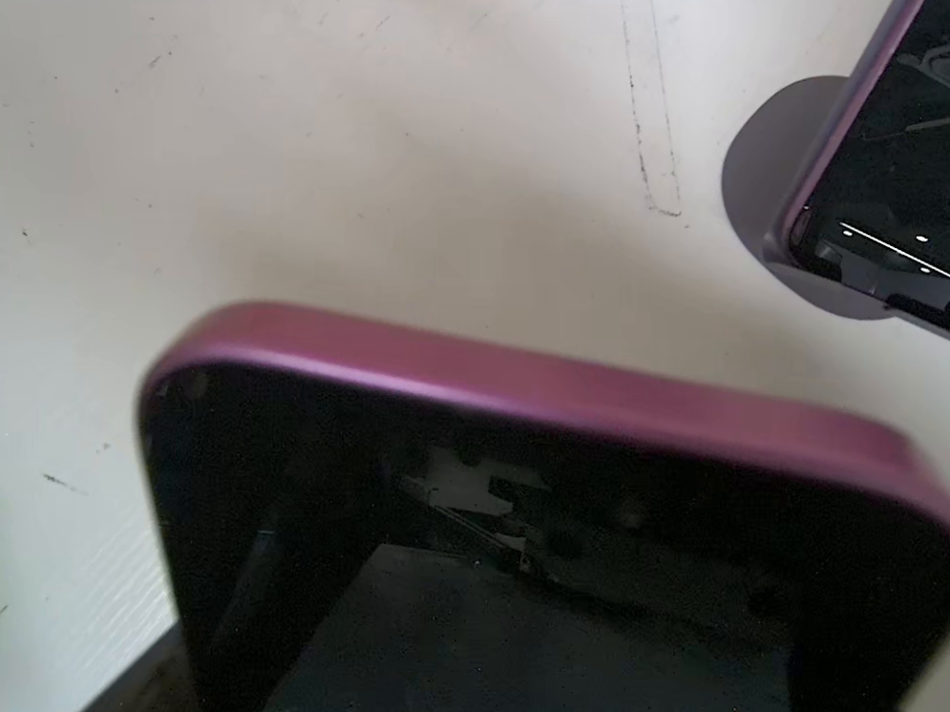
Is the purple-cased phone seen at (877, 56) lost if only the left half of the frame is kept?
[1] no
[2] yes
[2]
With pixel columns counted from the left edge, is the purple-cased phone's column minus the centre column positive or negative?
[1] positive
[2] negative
[1]
